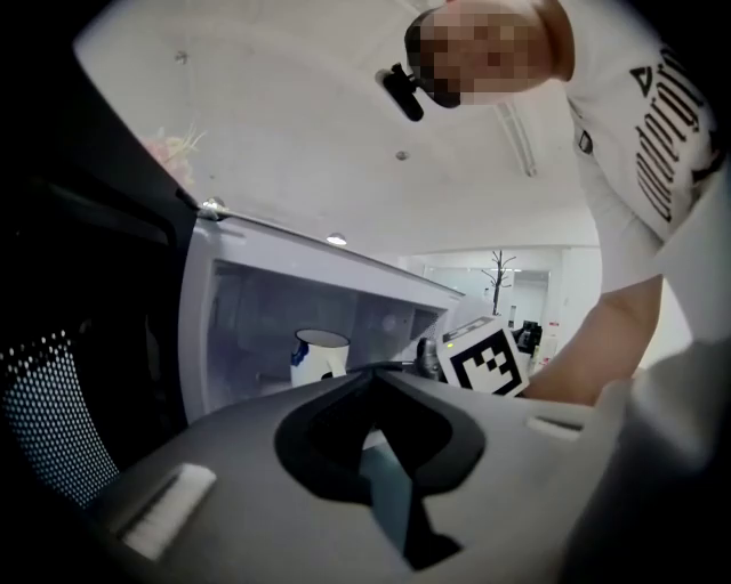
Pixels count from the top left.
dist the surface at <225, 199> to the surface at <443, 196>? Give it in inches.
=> 296.2 inches
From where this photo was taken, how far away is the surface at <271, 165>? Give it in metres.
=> 3.479 metres
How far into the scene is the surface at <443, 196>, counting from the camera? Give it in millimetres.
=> 3355 millimetres
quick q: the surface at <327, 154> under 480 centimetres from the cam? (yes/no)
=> yes
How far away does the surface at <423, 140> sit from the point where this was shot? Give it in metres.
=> 2.270 metres
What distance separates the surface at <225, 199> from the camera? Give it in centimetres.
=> 507.9 centimetres
